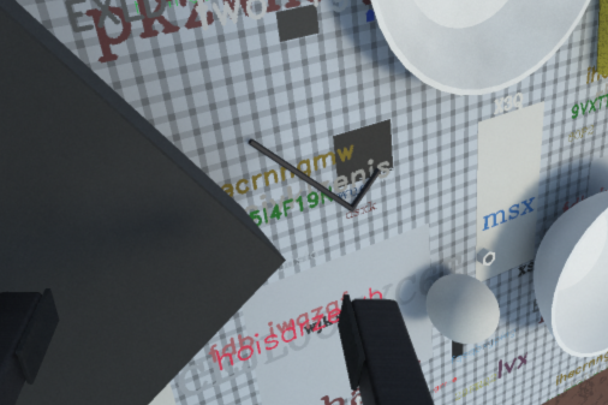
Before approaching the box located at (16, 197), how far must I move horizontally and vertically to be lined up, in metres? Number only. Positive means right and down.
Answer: -0.06, -0.02
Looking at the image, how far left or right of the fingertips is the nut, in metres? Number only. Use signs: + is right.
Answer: 0.17
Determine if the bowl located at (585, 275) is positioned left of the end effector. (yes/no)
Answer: no
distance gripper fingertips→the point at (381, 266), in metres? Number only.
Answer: 0.18
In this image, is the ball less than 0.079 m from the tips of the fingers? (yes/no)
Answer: no
